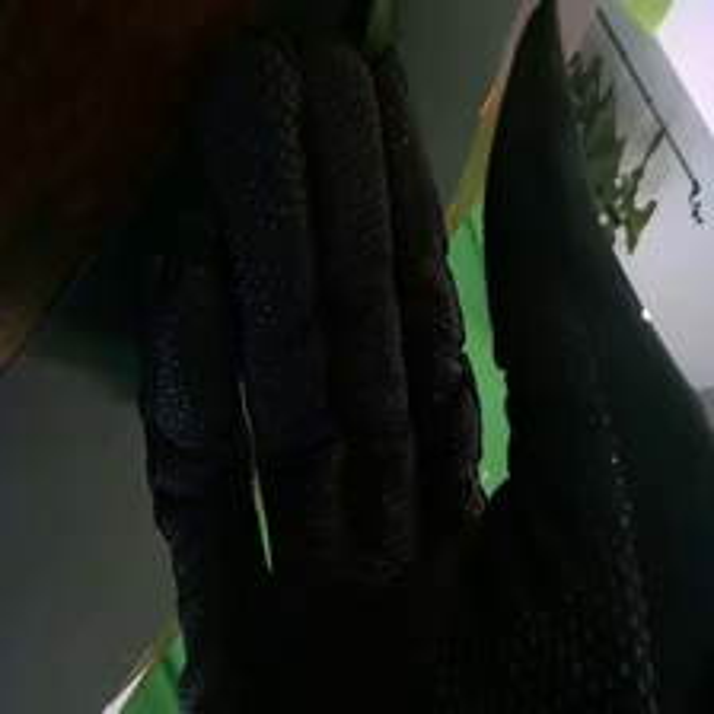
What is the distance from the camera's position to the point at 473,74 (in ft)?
0.628

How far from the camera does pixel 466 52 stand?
6.90 inches

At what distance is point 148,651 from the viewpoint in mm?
323

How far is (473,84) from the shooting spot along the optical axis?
0.642 feet
